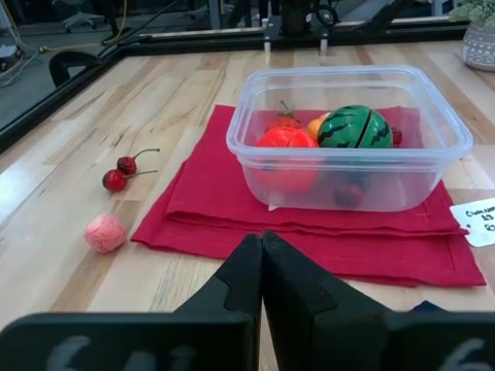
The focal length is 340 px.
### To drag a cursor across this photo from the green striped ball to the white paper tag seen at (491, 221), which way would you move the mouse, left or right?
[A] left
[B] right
B

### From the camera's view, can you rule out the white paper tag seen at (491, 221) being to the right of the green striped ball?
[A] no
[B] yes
A

